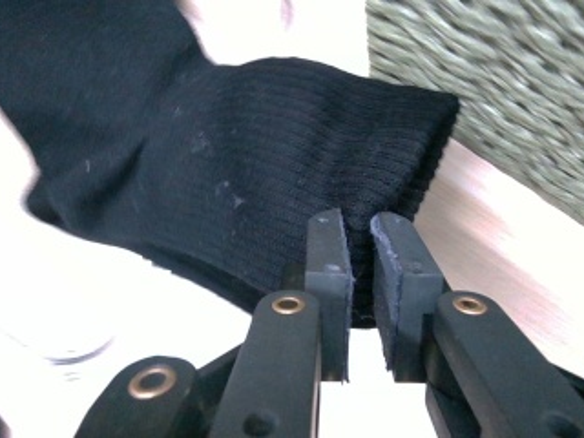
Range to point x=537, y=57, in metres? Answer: 0.093
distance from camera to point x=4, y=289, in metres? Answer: 0.186
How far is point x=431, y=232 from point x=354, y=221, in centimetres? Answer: 7.0
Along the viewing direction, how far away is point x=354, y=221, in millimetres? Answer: 98
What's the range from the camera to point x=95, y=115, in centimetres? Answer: 17.0
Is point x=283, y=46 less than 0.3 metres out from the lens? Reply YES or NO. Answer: YES
